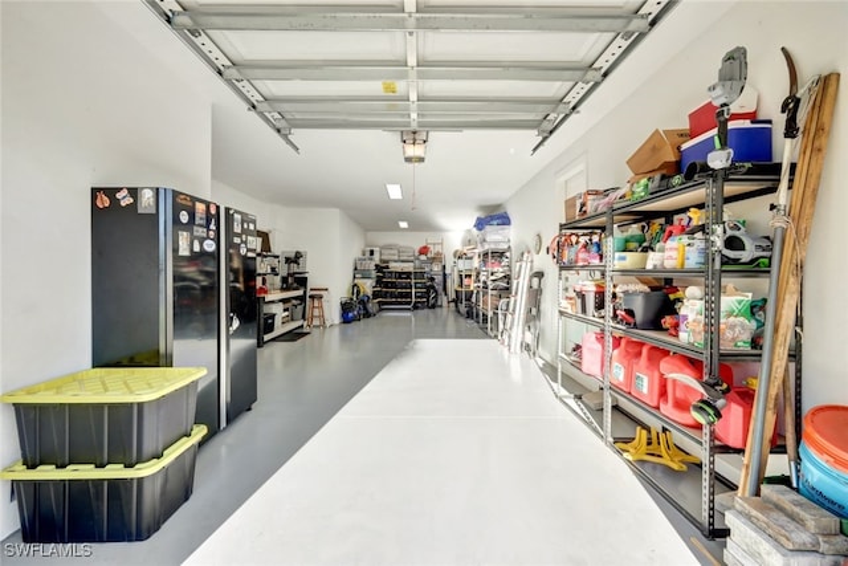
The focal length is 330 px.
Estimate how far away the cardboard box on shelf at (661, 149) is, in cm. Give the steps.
Edges: (631, 174), (687, 129)
Real size ≈ 42.0 cm
Size in pixels = sqrt((687 - 631)^2 + (174 - 129)^2) = 72 px
Distance = focal length * real size / size in pixels = 330 * 42.0 / 72 = 192.5 cm
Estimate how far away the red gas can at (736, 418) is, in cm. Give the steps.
Edges: (742, 386), (731, 448)
Real size ≈ 28.8 cm
Size in pixels = sqrt((742 - 731)^2 + (448 - 386)^2) = 63 px
Distance = focal length * real size / size in pixels = 330 * 28.8 / 63 = 150.9 cm
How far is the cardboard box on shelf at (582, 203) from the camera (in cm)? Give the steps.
Edges: (564, 211), (607, 195)
Real size ≈ 38.2 cm
Size in pixels = sqrt((607 - 564)^2 + (211 - 195)^2) = 46 px
Distance = focal length * real size / size in pixels = 330 * 38.2 / 46 = 274.0 cm
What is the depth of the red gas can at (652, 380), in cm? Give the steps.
Edges: (653, 345), (645, 404)
Real size ≈ 35.1 cm
Size in pixels = sqrt((653 - 645)^2 + (404 - 345)^2) = 60 px
Distance = focal length * real size / size in pixels = 330 * 35.1 / 60 = 193.1 cm
